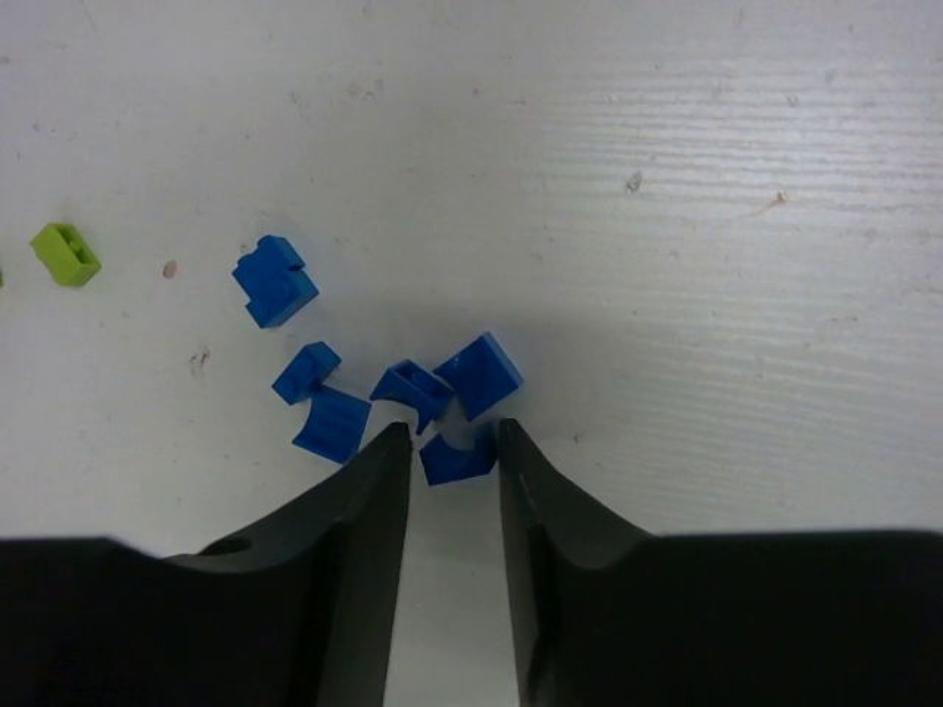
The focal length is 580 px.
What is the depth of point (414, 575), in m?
0.16
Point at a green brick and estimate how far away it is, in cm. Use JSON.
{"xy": [56, 243], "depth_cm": 16.5}
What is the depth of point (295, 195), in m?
0.15
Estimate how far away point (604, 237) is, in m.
0.14
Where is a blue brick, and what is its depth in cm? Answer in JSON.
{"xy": [482, 376], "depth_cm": 14.5}
